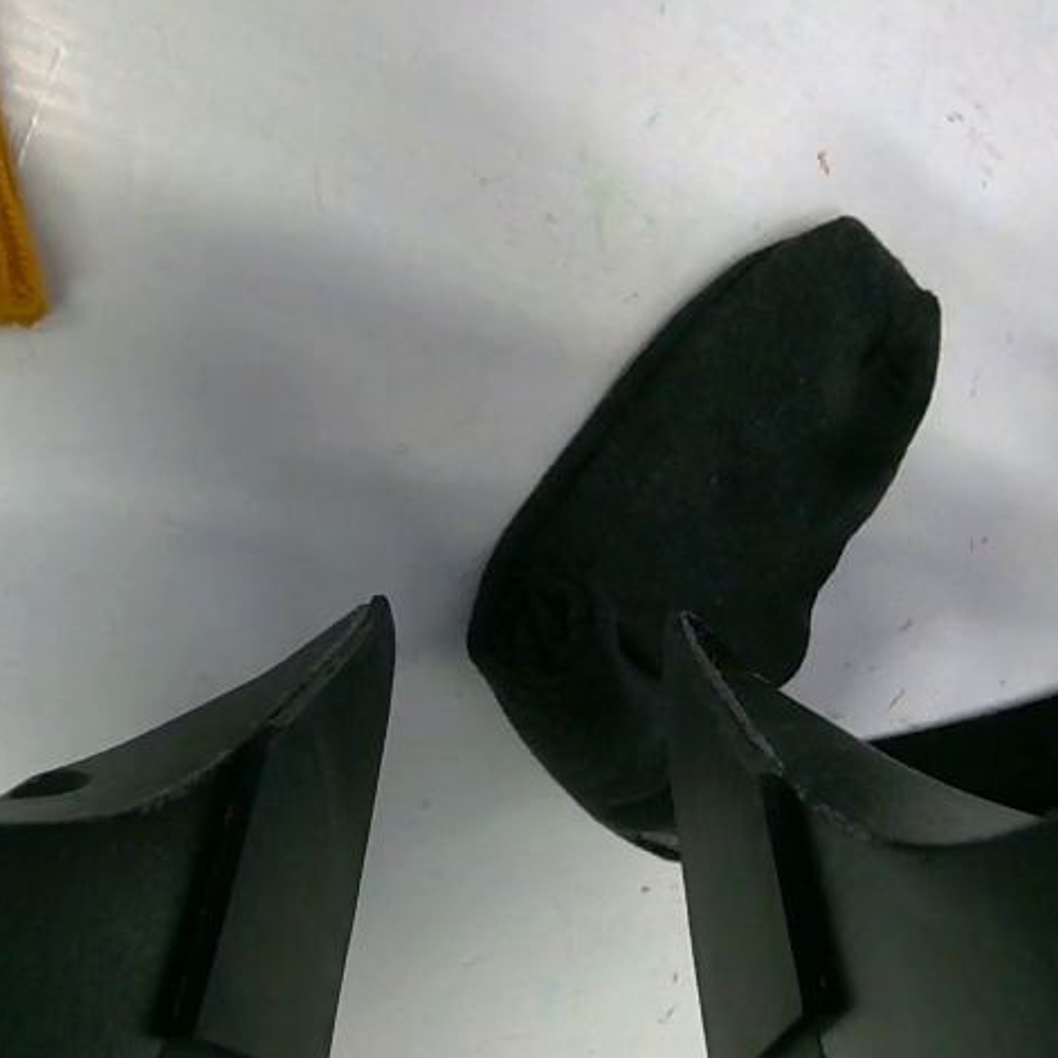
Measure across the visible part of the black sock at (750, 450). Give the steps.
Physical size ≈ 15.5 cm
Edges: (542, 765), (884, 248)
Apparent size = sqrt((884 - 542)^2 + (765 - 248)^2) = 620 px
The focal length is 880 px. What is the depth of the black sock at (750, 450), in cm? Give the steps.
Distance = focal length * physical size / apparent size = 880 * 15.5 / 620 = 22.0 cm
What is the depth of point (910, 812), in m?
0.068
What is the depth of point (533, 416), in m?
0.190
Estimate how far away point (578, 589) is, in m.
0.196
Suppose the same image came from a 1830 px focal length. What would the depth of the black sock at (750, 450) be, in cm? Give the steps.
Distance = focal length * physical size / apparent size = 1830 * 15.5 / 620 = 45.8 cm
